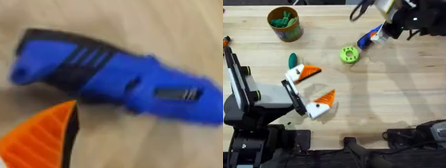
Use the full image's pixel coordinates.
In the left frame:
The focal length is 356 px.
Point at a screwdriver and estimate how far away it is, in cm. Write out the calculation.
Location: (118, 84)
Endpoints: (119, 106), (133, 54)
Size in the image = √((133 - 119)² + (106 - 54)²) = 54 px
Real size ≈ 4.6 cm
Distance from the camera = focal length × real size / size in the image = 356 × 4.6 / 54 = 30.3 cm
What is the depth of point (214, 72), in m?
0.39
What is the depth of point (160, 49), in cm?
36.0
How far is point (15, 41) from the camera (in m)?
0.29
